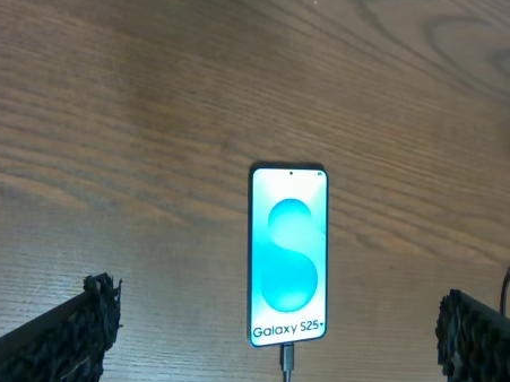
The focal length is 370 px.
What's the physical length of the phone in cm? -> 16 cm
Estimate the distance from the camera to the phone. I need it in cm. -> 33 cm
